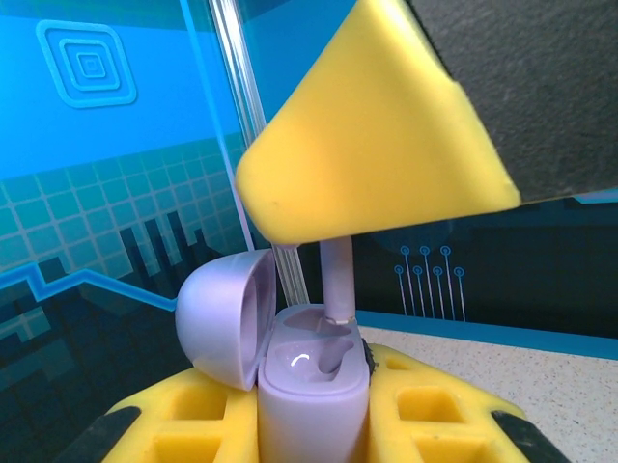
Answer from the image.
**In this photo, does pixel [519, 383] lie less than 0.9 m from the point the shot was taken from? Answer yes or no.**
Yes

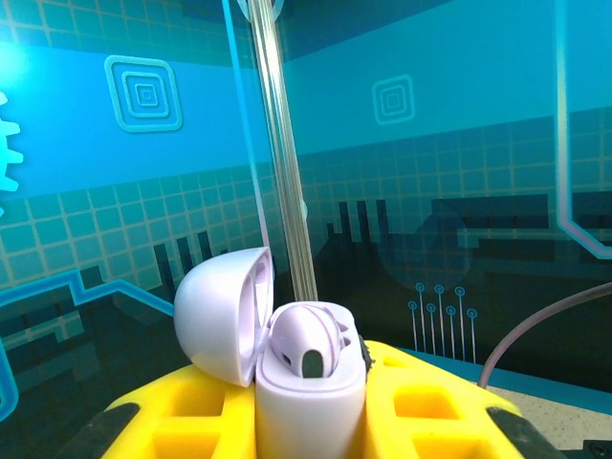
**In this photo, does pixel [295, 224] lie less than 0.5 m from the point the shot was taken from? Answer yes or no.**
No

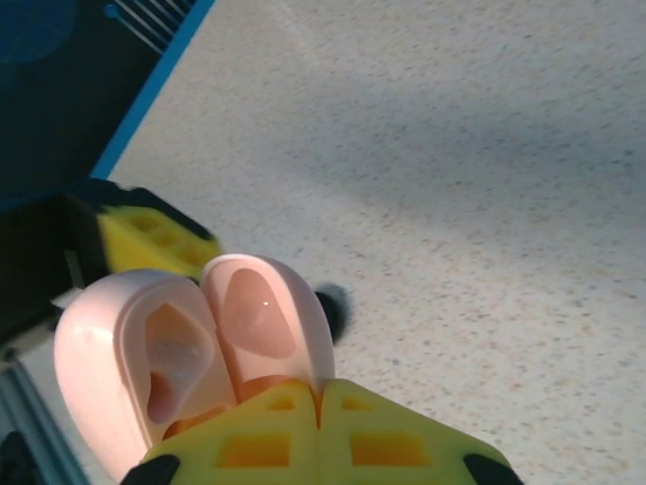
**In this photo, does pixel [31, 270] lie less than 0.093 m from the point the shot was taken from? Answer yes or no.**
No

